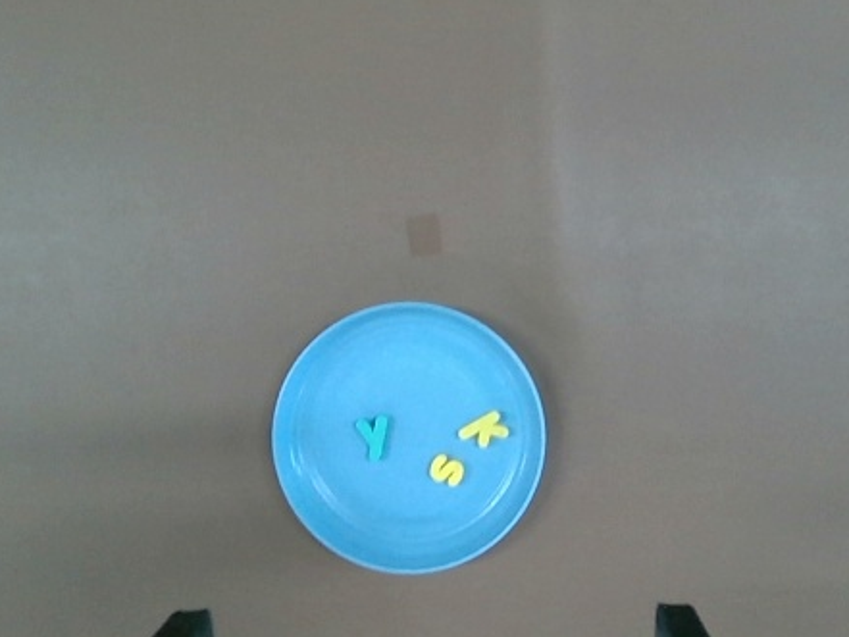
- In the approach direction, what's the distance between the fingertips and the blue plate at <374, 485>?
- Approx. 15.3 in.
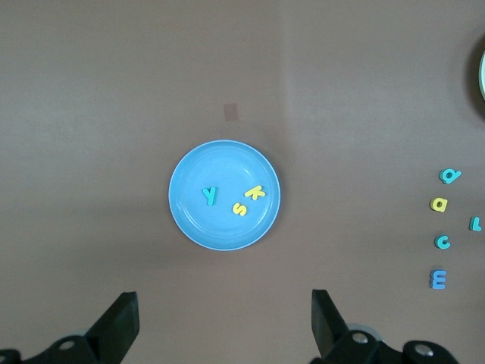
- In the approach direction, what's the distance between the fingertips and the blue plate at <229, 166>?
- Approx. 14.7 in.
